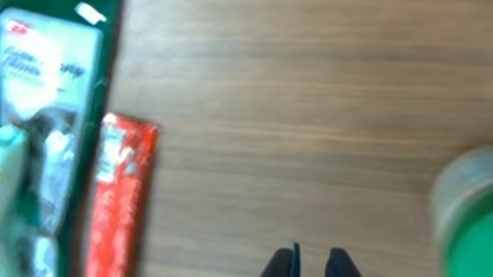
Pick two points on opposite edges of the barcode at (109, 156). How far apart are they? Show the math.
Physical size ≈ 3.4 cm
Edges: (106, 182), (113, 126)
Size in pixels = √((113 − 106)² + (182 − 126)²) = 56 px
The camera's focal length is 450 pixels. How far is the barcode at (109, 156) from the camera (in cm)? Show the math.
Depth = focal length × physical size / size in pixels = 450 × 3.4 / 56 = 27.3 cm
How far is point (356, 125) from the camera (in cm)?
24.5
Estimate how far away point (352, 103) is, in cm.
24.4
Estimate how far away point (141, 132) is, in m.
0.266
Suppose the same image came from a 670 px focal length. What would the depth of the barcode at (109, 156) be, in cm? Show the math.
Depth = focal length × physical size / size in pixels = 670 × 3.4 / 56 = 40.7 cm
